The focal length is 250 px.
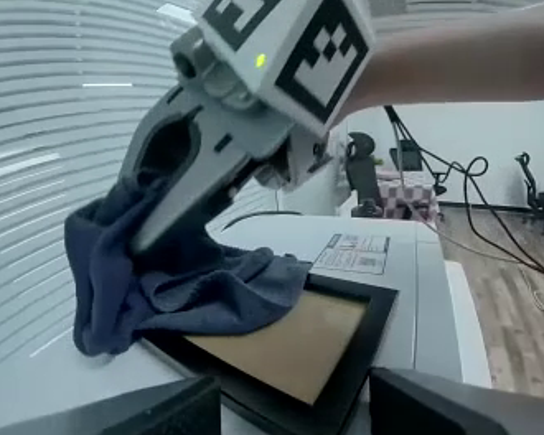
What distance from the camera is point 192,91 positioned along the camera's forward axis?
0.473ft

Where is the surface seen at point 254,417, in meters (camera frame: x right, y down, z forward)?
(-0.009, 0.090, 0.091)

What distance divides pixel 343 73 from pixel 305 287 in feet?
0.482

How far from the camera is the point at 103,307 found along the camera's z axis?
137 mm

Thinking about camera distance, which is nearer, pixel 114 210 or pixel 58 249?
pixel 114 210

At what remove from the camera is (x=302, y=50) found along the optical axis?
0.098 meters

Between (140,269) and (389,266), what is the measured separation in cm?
20.7

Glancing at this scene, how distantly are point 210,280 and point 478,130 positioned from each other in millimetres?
3711

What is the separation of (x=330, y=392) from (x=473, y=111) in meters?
3.744

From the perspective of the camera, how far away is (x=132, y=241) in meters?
0.147

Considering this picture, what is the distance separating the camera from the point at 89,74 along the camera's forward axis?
34.9 cm

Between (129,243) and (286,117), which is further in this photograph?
(129,243)

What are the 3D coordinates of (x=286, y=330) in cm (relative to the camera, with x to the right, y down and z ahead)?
(0.8, 6.9, 14.1)

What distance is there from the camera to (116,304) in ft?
0.470

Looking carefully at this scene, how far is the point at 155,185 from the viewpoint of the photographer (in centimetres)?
14.7

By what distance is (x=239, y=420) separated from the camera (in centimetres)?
9.5

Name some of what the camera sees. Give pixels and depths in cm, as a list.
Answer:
- cloth (155,284): 15.9 cm

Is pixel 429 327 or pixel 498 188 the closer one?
pixel 429 327
